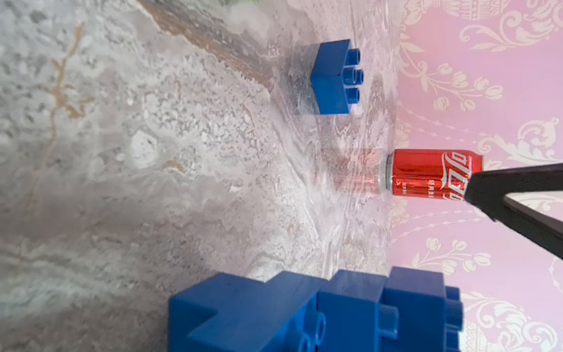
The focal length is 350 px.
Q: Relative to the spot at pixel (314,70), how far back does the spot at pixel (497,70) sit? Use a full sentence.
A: The difference in camera distance, the spot at pixel (497,70) minus the spot at pixel (314,70), is 39.4 centimeters.
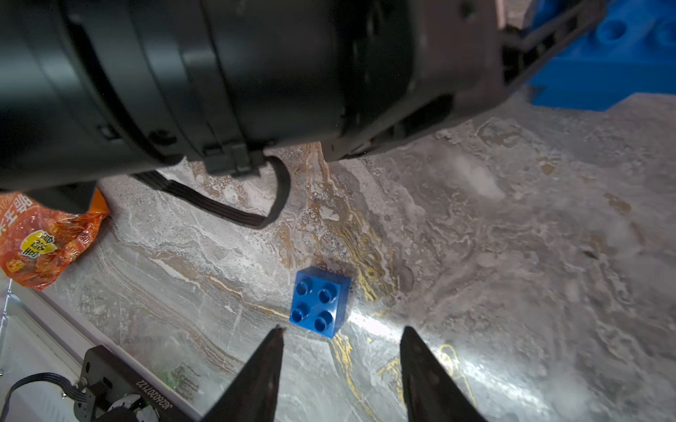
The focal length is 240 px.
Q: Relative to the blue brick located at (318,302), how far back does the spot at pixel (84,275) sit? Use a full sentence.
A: The difference in camera distance, the spot at pixel (84,275) minus the blue brick located at (318,302), is 12.4 centimeters.
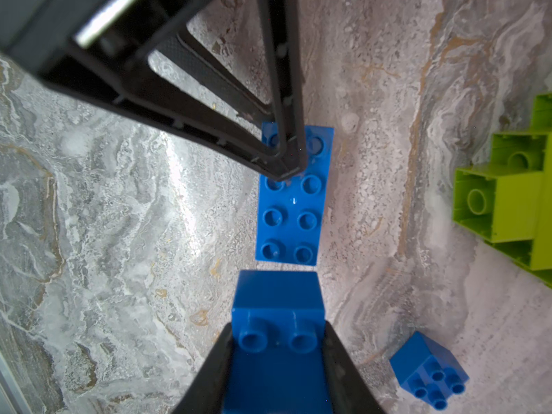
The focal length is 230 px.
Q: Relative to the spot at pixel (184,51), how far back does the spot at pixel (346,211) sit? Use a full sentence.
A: The difference in camera distance, the spot at pixel (346,211) minus the spot at pixel (184,51), is 5.2 centimeters.
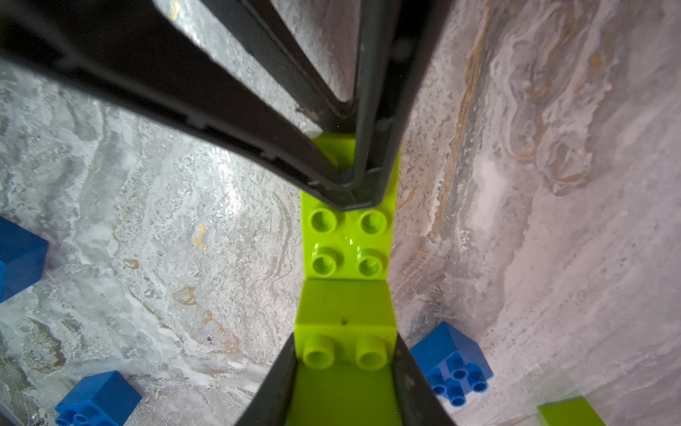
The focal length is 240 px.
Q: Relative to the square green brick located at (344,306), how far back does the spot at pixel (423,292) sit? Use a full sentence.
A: The difference in camera distance, the spot at pixel (423,292) minus the square green brick located at (344,306), is 6.1 centimeters.
